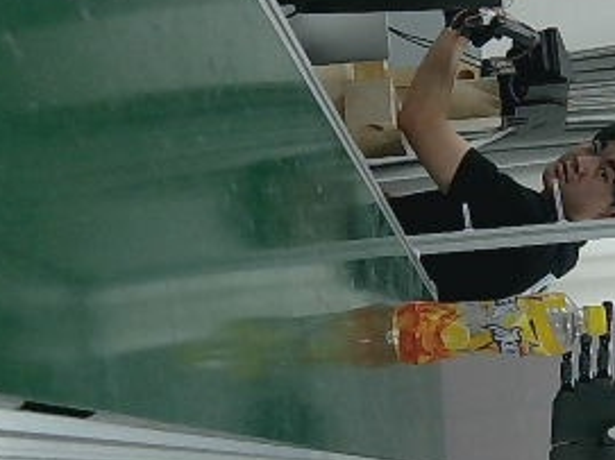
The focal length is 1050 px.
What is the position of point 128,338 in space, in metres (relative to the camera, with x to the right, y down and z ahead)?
(-0.059, 0.037, 0.363)

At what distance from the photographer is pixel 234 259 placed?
1.656 ft

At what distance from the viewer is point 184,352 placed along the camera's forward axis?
0.418 metres

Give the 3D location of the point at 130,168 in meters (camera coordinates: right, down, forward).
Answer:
(-0.061, -0.021, 0.380)

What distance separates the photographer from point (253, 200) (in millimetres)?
549

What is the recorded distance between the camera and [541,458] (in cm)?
178.4

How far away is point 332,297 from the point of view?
77.3 centimetres

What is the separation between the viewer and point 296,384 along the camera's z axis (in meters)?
0.620

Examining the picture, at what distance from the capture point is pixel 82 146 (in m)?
0.339

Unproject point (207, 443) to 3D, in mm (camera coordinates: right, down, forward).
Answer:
(-41, 89, 445)

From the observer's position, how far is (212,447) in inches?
17.78

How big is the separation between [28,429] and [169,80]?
0.176m

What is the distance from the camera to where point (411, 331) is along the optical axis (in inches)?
45.78
